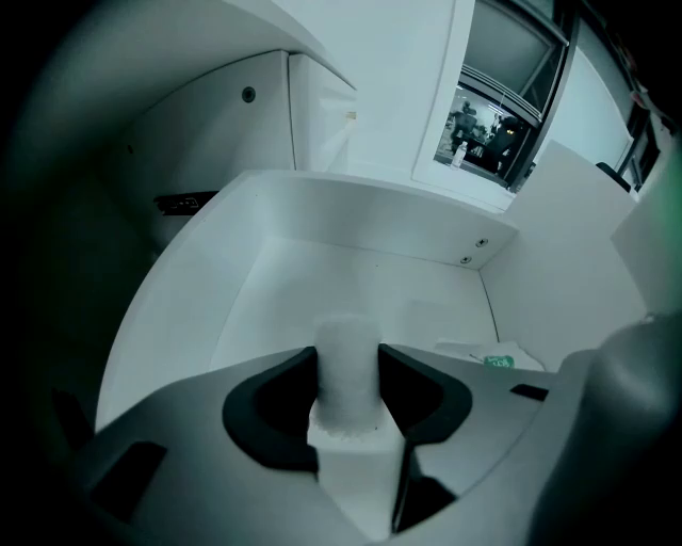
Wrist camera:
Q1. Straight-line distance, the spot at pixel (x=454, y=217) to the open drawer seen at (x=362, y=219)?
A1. 10.5 centimetres

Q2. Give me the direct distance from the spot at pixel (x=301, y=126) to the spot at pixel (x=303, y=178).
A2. 5.7 centimetres

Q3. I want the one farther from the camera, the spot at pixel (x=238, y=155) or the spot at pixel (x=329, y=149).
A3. The spot at pixel (x=329, y=149)

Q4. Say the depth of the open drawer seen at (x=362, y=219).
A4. 17.7 centimetres

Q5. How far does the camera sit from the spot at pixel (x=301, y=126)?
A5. 12.8 centimetres

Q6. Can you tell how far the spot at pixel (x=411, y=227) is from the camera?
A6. 17.5 centimetres

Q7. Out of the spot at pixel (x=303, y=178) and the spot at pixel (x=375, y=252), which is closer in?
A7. The spot at pixel (x=303, y=178)

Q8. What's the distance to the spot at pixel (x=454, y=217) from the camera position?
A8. 15.4 centimetres

